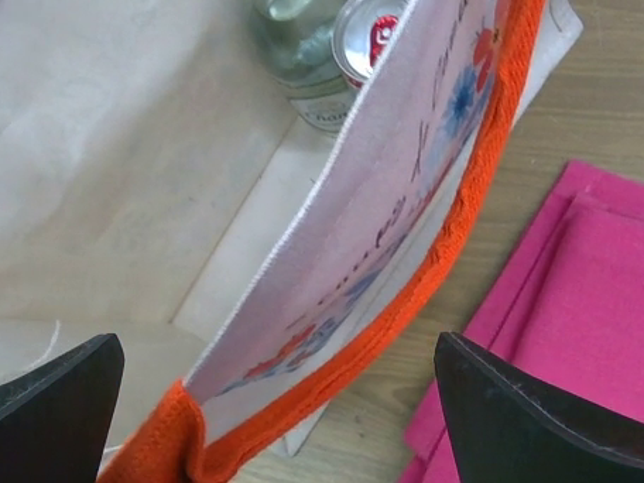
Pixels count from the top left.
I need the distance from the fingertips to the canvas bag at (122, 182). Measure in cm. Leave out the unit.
18.6

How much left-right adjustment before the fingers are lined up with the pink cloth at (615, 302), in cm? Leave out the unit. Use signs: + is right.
17.3

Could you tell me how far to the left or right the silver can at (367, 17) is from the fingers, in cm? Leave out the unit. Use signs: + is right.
4.0

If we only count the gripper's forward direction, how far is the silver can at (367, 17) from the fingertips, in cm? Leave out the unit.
17.5

